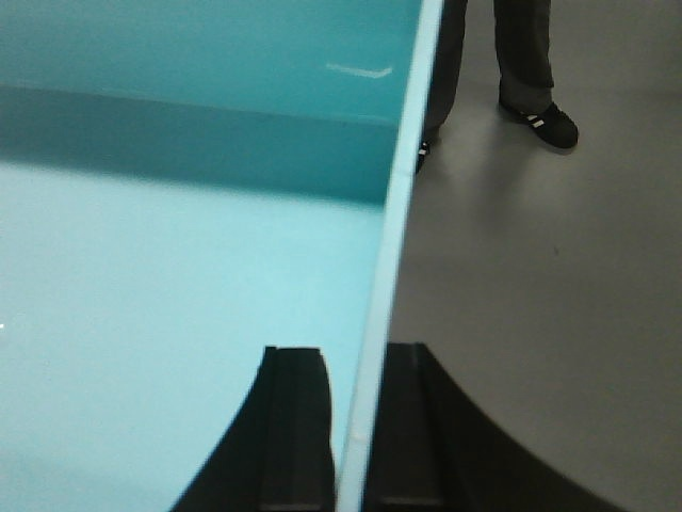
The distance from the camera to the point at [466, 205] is 1.500 m.
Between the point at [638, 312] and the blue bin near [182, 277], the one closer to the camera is the blue bin near [182, 277].
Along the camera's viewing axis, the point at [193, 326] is 0.208 m out.
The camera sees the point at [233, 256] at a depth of 0.211 m.
